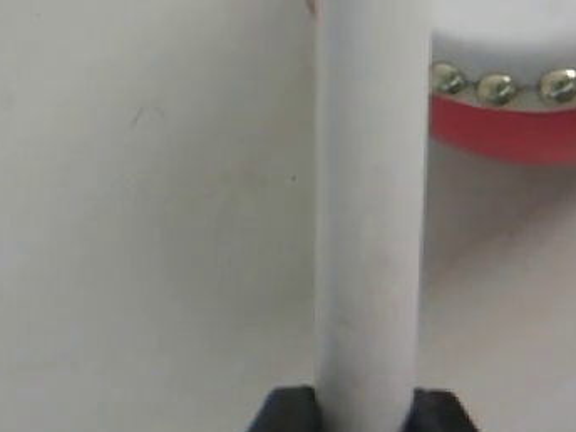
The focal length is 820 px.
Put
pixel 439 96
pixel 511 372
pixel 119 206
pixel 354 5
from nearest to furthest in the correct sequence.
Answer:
pixel 354 5 < pixel 439 96 < pixel 511 372 < pixel 119 206

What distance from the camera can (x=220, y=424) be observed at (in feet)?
1.012

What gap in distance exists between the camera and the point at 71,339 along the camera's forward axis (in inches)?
13.16

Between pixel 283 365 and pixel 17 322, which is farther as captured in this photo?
pixel 17 322

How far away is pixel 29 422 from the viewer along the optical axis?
0.341 metres

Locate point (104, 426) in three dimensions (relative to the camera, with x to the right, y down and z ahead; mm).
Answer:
(-71, 82, 327)

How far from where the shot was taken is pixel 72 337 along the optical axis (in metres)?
0.334

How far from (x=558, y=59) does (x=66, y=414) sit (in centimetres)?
24.7

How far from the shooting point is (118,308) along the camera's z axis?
0.326 meters

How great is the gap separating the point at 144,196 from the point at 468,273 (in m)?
0.128

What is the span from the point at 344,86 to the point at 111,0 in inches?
10.24

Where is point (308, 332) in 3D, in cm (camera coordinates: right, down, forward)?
(0.8, 4.2, 29.6)

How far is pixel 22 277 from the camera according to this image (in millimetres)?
344

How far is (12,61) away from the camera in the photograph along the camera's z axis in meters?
0.349

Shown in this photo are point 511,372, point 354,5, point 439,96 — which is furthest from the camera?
point 511,372

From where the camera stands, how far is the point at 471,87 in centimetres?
17.6

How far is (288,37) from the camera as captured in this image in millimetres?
303

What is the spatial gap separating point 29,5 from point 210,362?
162mm

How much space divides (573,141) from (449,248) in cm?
9.3

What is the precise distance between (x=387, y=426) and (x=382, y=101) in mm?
41

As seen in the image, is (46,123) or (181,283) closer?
(181,283)

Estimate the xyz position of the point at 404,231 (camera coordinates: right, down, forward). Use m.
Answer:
(0.014, 0.002, 0.096)

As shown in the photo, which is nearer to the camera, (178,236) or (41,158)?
(178,236)
